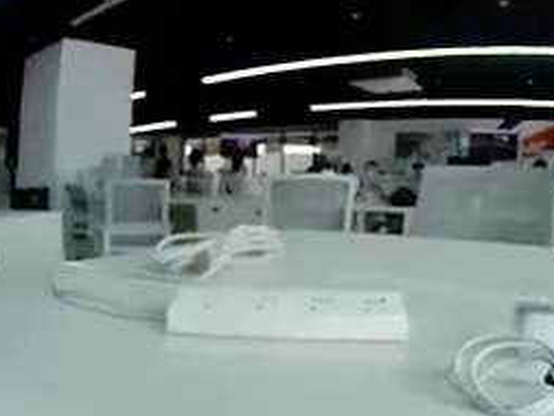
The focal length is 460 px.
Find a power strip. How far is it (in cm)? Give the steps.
Pixel: (200, 309)
Endpoints: (167, 312), (406, 316)
Apparent span = sqrt((406 - 167)**2 + (316 - 312)**2) = 239 px
Actual span ~ 20.3 cm
Distance from the camera = focal length * actual span / apparent span = 460 * 20.3 / 239 = 39.1 cm
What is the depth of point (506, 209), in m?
1.35
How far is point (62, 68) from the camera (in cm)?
422.8
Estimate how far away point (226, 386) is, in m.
0.29
